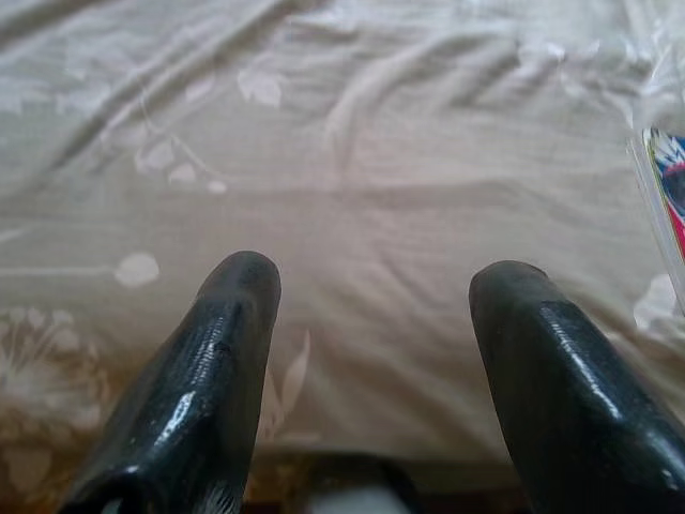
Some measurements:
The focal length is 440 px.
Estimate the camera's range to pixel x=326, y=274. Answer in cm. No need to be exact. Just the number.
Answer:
25
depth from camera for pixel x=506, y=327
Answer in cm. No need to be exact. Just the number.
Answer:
8
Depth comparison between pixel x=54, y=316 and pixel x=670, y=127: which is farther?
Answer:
pixel x=670, y=127
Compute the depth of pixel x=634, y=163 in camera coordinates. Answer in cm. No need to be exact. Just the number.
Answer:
32
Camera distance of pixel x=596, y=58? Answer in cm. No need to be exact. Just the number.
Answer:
37
